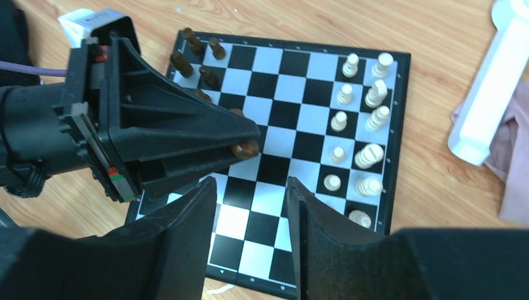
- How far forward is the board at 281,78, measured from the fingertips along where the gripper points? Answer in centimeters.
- About 18.1 cm, forward only.
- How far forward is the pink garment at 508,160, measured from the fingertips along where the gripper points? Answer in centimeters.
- About 7.7 cm, forward only.
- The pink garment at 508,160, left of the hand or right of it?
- Looks like right.
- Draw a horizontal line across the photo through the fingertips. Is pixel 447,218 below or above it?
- In the photo, pixel 447,218 is below the fingertips.
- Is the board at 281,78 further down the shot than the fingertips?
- No.
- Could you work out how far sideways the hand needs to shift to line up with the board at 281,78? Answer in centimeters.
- It comes to 2.8 cm right.
